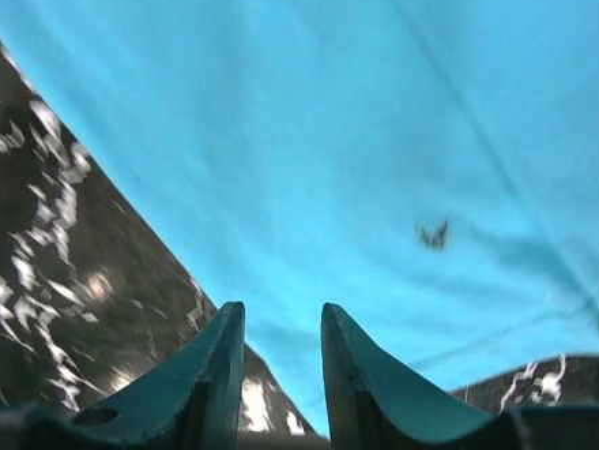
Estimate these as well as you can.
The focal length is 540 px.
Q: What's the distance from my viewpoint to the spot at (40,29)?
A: Approx. 19 cm.
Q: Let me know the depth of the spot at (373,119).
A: Approx. 18 cm.
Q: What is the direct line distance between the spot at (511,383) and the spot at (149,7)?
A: Approx. 20 cm.
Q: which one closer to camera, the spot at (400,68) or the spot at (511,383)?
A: The spot at (400,68).
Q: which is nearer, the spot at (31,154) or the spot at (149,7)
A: The spot at (149,7).
